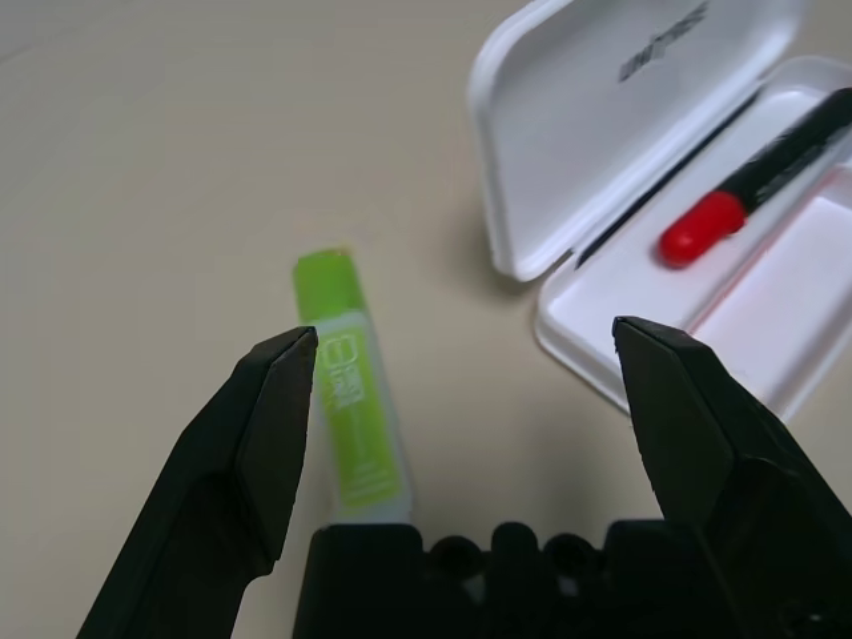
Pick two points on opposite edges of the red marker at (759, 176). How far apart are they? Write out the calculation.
Physical size: about 1.6 cm
Endpoints: (748, 163), (774, 195)
Size in pixels = sqrt((774 - 748)^2 + (195 - 163)^2) = 41 px
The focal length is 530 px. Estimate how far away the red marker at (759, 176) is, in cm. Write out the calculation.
Depth = focal length * physical size / size in pixels = 530 * 1.6 / 41 = 20.7 cm
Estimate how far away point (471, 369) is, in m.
0.188
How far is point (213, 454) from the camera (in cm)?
7.8
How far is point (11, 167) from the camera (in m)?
0.276
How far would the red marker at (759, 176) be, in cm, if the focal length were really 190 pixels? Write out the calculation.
Depth = focal length * physical size / size in pixels = 190 * 1.6 / 41 = 7.4 cm
